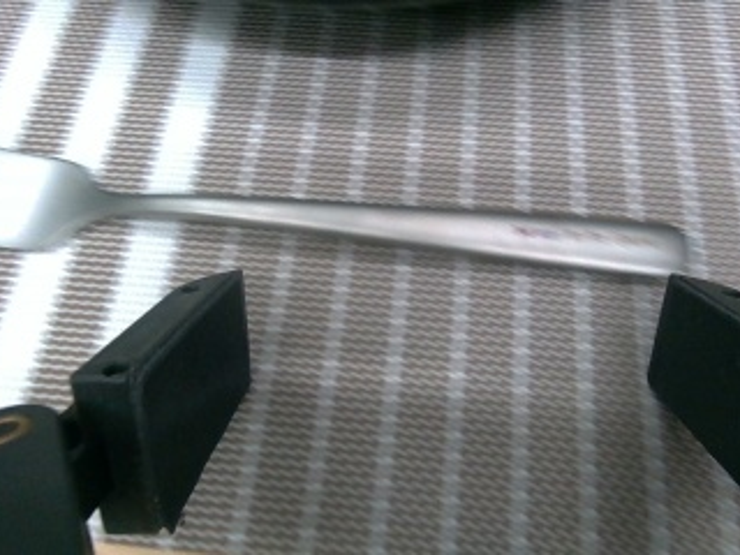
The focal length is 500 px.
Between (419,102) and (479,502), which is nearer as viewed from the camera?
(479,502)

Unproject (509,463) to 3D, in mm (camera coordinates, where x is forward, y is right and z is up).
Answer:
(94, 27, -35)

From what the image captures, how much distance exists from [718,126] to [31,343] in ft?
0.536

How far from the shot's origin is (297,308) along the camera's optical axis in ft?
0.352

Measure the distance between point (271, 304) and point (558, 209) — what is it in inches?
2.63

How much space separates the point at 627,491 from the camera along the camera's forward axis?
9.1 cm

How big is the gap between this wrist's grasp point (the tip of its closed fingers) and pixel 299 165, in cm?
4.6

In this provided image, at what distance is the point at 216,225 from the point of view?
0.115m

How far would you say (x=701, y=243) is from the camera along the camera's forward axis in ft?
0.349

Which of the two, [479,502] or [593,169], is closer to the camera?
[479,502]

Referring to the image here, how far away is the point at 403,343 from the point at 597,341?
40mm

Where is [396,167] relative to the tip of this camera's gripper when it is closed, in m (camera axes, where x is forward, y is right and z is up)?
(0.006, -0.009, 0.032)

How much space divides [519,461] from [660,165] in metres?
0.076

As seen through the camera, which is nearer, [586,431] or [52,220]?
[586,431]

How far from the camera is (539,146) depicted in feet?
0.385

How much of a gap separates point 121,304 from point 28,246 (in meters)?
0.025

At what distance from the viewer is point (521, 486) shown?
9.3 centimetres

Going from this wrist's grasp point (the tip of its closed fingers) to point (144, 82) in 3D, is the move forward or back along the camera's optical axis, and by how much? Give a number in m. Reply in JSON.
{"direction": "forward", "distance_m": 0.019}

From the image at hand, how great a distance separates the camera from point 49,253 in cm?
11.5

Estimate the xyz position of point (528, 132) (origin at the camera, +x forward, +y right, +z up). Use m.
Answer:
(0.119, 0.038, 0.035)

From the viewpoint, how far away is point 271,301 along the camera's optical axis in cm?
10.8

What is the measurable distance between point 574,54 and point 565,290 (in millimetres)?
65

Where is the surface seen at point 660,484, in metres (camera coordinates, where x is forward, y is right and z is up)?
(0.091, 0.055, -0.039)

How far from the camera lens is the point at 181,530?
0.094 metres

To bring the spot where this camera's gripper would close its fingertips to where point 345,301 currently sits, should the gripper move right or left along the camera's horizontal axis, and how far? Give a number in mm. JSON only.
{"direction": "left", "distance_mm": 20}
